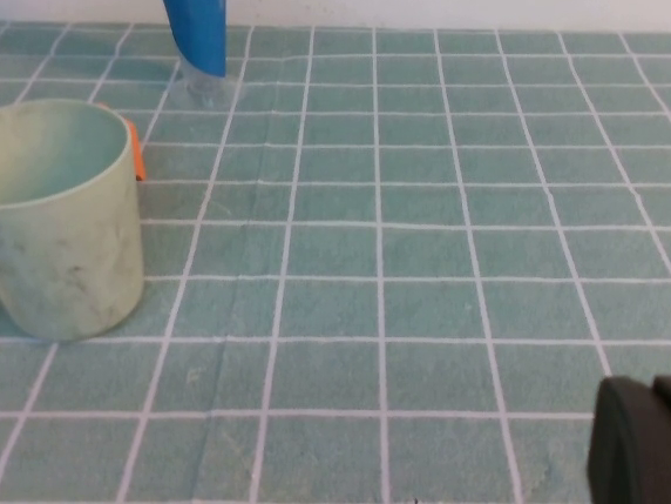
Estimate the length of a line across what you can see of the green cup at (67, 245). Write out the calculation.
Physical span ≈ 10.5 cm
Edges: (67, 100), (67, 340)
Apparent span = 340 − 100 = 240 px
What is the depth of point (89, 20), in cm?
58.0
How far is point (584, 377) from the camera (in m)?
0.309
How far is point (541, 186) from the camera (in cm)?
41.5
